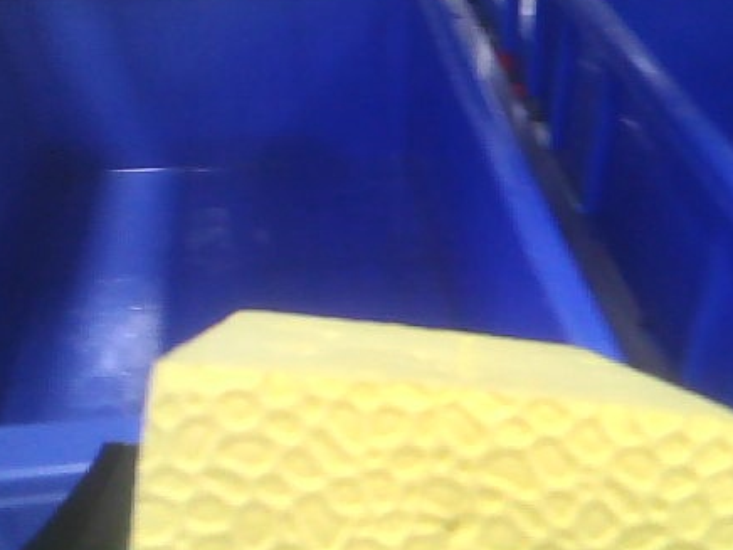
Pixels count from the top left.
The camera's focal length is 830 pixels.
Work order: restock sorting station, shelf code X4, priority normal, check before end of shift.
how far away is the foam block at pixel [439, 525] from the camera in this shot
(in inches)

roughly 3.1 inches

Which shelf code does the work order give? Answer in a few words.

Shelf code X4

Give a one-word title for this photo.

Closeup

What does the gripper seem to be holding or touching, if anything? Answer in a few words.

A yellow block with a bumpy texture

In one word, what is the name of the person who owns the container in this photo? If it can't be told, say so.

Unknown

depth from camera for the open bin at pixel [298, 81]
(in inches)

roughly 27.9 inches

